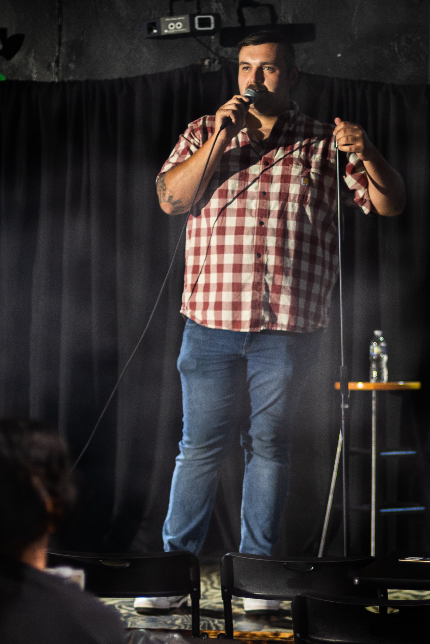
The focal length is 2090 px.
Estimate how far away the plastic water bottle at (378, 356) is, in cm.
719.4
